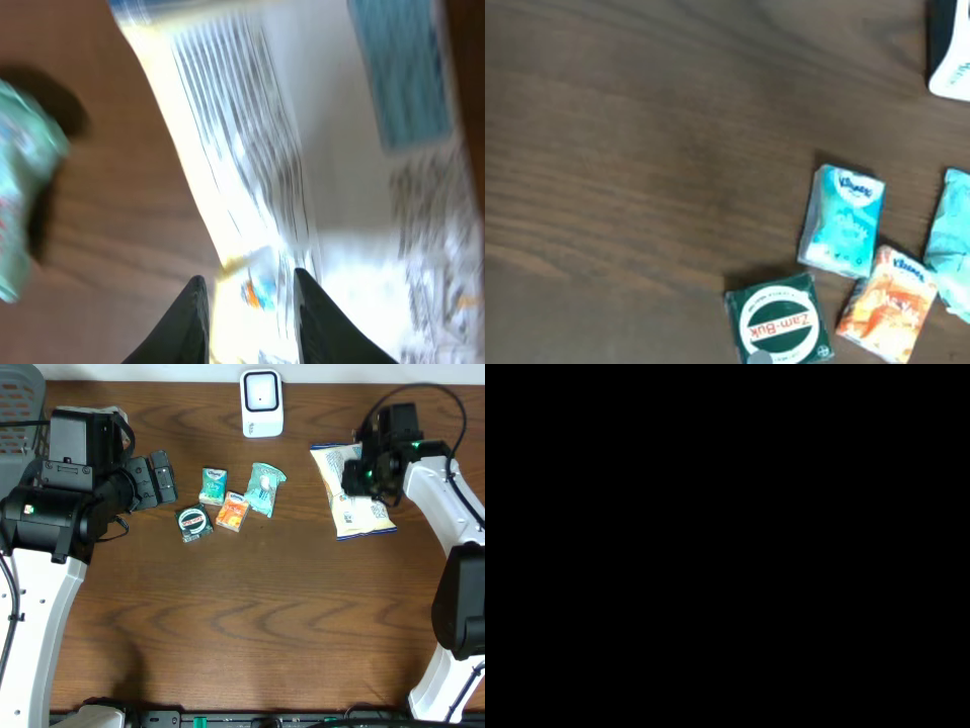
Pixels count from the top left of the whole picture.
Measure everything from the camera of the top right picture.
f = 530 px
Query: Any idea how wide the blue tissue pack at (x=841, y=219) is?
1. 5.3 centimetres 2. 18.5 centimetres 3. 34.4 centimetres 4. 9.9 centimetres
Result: 1. 5.3 centimetres
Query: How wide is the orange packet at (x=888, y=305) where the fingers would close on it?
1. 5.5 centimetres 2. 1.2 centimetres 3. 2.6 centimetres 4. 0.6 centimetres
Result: 1. 5.5 centimetres
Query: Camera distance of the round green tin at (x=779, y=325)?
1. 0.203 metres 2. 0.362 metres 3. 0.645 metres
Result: 2. 0.362 metres
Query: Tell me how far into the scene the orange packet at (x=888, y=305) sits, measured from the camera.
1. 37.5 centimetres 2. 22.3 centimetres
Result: 1. 37.5 centimetres
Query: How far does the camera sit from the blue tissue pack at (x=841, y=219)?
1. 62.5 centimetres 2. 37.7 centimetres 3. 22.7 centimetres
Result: 2. 37.7 centimetres
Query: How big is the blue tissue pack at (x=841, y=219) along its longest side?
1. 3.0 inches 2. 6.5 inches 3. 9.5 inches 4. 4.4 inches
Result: 1. 3.0 inches
